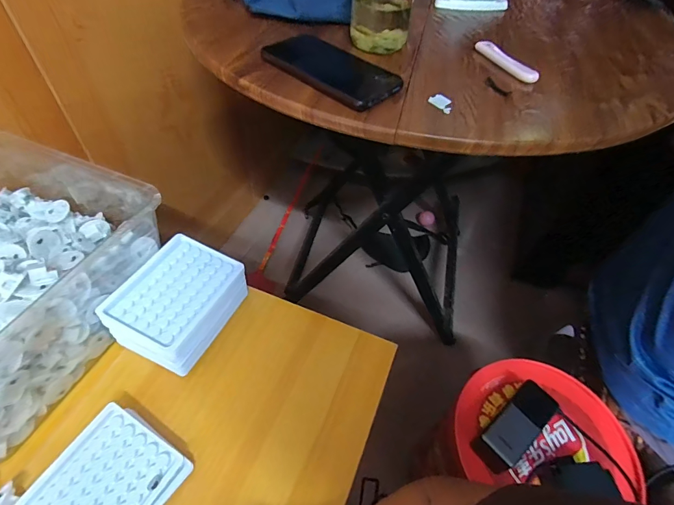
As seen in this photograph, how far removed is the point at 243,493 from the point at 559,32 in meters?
0.72

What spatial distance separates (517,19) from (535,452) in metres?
0.65

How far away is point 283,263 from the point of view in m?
1.16

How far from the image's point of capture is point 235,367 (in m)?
0.44

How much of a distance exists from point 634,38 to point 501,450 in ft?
2.00

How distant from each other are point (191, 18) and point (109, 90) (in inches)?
9.45

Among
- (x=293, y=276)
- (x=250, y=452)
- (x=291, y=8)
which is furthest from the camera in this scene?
(x=293, y=276)

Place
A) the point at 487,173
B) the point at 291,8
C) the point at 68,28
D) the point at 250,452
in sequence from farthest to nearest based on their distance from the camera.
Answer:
1. the point at 487,173
2. the point at 68,28
3. the point at 291,8
4. the point at 250,452

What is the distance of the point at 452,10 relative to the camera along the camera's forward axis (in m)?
0.57

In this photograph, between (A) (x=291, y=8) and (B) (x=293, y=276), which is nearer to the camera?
(A) (x=291, y=8)

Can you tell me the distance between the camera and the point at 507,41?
1.678 feet

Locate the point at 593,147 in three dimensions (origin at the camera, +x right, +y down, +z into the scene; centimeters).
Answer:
(26.5, -10.9, 38.8)

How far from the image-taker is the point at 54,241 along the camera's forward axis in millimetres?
415

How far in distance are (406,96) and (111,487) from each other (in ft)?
1.58

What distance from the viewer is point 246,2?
0.52 m

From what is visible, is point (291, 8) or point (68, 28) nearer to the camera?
point (291, 8)

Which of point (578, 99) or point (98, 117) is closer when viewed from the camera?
point (578, 99)

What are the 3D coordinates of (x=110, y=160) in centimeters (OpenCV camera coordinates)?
(-42.1, -17.1, 69.6)

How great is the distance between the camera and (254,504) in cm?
35.7

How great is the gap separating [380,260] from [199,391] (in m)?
0.81

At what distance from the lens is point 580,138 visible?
0.39m

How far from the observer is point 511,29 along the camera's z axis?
539 mm

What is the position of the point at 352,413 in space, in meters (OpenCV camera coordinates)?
(0.017, 0.180, 0.418)
